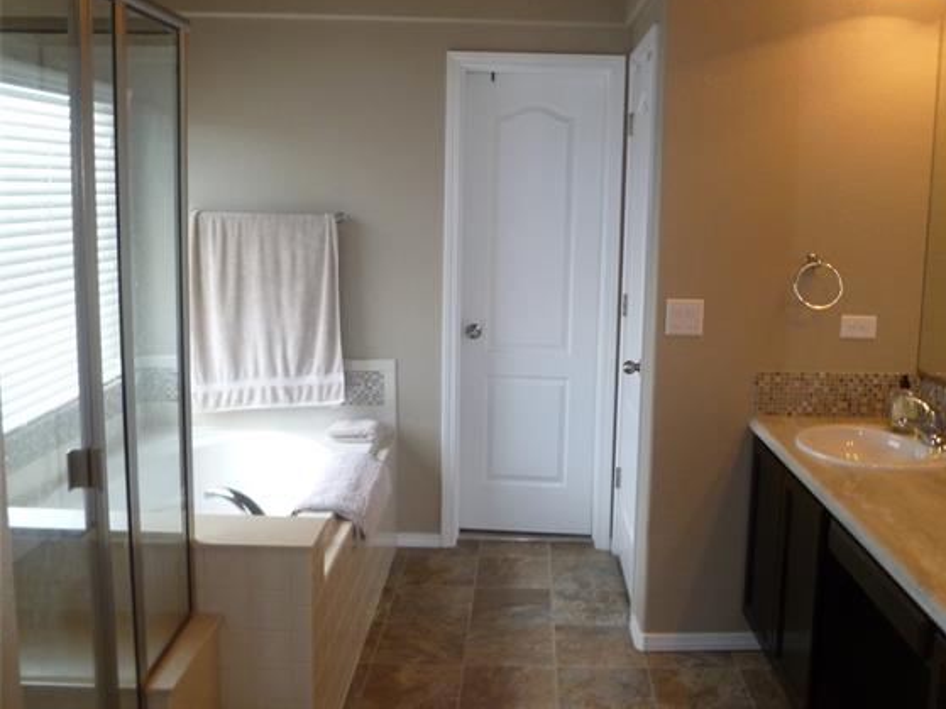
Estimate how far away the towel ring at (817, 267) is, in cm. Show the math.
Opposite edges: (795, 271), (840, 301)
Actual span ≈ 17.2 cm
Span in the image = √((840 - 795)² + (301 - 271)²) = 54 px
Focal length ≈ 880 px
Distance from the camera = focal length · actual span / span in the image = 880 · 17.2 / 54 = 280.3 cm
